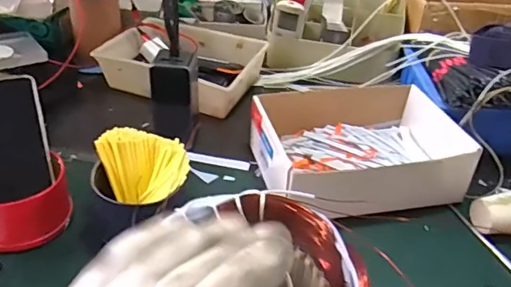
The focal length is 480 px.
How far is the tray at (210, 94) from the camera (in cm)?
78.9
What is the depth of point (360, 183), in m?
0.590
